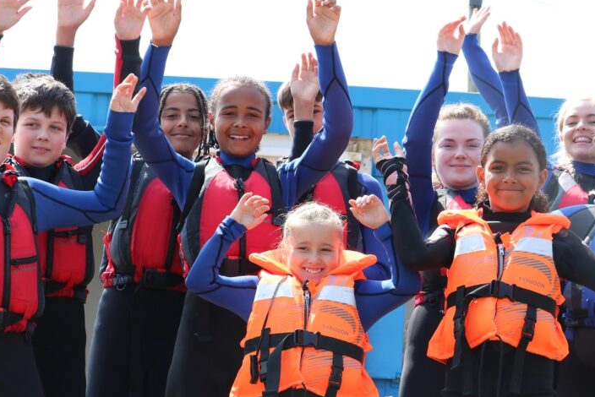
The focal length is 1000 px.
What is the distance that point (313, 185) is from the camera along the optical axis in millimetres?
5055

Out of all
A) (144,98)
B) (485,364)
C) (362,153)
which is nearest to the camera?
(485,364)

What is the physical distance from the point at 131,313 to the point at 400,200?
1551mm

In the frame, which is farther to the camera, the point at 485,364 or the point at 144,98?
the point at 144,98

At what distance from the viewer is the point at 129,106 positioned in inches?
178

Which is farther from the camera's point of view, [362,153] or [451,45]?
[362,153]

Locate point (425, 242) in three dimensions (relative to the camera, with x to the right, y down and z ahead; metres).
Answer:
(0.54, 0.19, 4.23)

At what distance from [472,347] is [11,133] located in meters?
2.20

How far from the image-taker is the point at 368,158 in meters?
7.57

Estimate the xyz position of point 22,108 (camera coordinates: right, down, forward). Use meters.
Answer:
(-1.36, -0.45, 5.03)

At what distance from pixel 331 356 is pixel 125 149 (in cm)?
134

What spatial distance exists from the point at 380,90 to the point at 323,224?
3478 mm

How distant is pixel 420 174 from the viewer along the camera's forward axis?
4.77 metres

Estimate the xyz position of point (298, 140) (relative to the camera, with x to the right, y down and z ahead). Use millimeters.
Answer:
(7, -295, 5119)

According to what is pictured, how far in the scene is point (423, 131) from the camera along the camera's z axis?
15.6ft

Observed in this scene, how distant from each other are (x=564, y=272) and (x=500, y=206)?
0.39 metres

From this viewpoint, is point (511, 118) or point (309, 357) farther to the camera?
point (511, 118)

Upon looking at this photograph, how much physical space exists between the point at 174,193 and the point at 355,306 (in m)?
1.25

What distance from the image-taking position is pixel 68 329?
4864 millimetres

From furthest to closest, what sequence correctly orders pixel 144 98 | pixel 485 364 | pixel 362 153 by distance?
pixel 362 153 → pixel 144 98 → pixel 485 364

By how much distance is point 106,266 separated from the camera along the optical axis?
17.3 ft

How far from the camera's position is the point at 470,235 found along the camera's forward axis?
4.13 m

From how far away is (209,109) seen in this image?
5.49 meters
